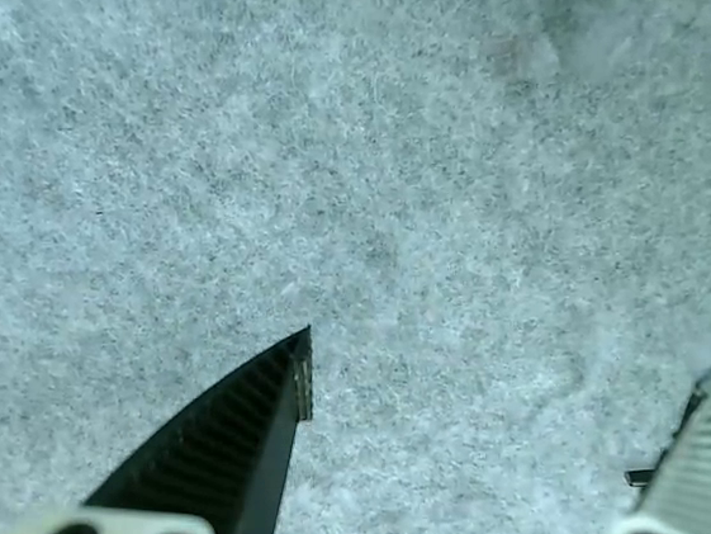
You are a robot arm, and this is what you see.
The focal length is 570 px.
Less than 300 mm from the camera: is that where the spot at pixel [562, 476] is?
yes
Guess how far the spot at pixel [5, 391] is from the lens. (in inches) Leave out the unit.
7.0
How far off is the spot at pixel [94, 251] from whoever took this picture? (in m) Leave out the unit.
0.161
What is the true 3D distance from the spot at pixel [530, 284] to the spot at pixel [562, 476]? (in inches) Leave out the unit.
3.1
